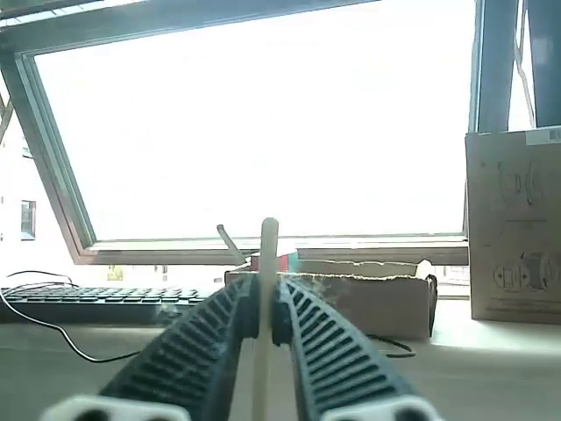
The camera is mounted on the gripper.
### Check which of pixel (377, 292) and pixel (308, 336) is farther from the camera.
Pixel (377, 292) is more distant.

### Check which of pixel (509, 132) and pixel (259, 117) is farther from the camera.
Pixel (259, 117) is more distant.

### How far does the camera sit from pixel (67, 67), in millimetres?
696 mm or so.

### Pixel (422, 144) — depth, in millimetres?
Estimated at 672 mm.

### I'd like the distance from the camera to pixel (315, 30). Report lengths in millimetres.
The depth is 619 mm.

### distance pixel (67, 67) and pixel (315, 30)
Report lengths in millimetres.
Somewhere around 439 mm.

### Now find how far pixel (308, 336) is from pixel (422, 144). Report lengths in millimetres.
My estimate is 629 mm.

